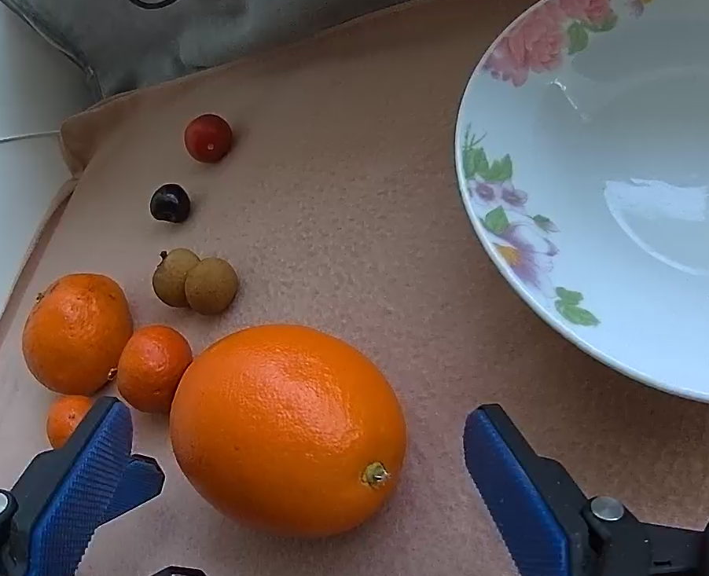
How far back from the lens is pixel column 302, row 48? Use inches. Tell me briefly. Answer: About 11.3 in from the camera.
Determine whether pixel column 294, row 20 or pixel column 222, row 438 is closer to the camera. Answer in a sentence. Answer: Pixel column 222, row 438 is closer.
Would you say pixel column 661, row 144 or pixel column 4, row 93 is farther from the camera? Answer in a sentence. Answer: It's pixel column 4, row 93.
